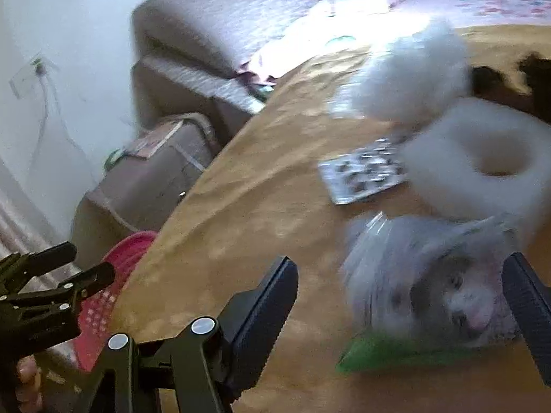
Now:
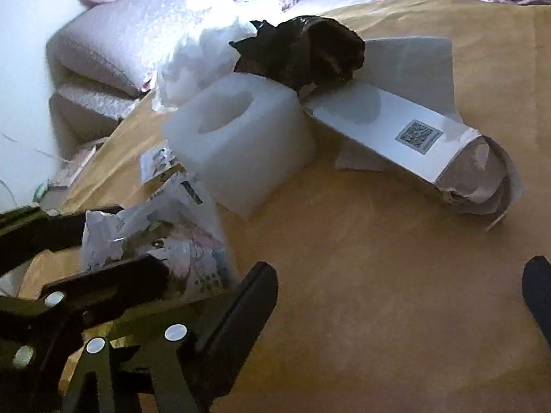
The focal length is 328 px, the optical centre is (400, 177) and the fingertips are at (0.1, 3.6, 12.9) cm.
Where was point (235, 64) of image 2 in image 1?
[471, 86]
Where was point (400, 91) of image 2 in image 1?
out of view
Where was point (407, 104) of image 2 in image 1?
out of view
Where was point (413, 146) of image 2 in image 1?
out of view
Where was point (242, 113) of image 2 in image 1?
[533, 158]
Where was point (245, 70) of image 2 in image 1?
[495, 99]
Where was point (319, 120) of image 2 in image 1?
out of view
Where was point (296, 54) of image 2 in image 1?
out of view
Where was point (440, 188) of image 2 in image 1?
out of view
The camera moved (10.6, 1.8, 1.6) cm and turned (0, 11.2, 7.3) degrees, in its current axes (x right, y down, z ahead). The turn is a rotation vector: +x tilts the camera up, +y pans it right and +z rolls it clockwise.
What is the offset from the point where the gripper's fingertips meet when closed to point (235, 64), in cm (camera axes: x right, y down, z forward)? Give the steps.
Match in image 1: (471, 86)
Lens distortion: too large to triangulate
Estimated depth ≈ 18.2 cm
Right of the camera ≈ -10.6 cm
Down from the camera ≈ -7.3 cm
Offset = (right, down, depth) - fingertips = (-10.6, -7.3, 18.2) - (0.1, 3.6, 12.9) = (-10.7, -10.9, 5.3) cm
Between the fingers? no
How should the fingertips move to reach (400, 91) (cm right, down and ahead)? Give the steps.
Match in image 1: out of view, so can't triangulate
Estimated depth ≈ 17.6 cm
Right of the camera = (x - centre x) · depth / focal length = (400 - 400) · 17.6 / 328 = 0.0 cm
Down from the camera = (y - centre y) · depth / focal length = (91 - 177) · 17.6 / 328 = -4.6 cm
Offset = (right, down, depth) - fingertips = (0.0, -4.6, 17.6) - (0.1, 3.6, 12.9) = (-0.1, -8.2, 4.7) cm
Between the fingers? no
